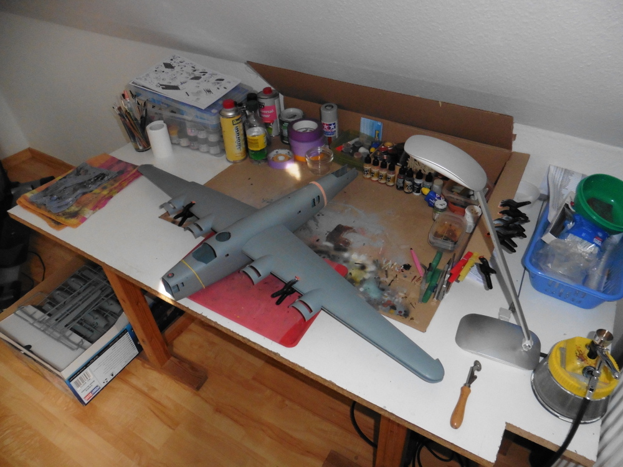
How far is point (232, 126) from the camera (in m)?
1.358
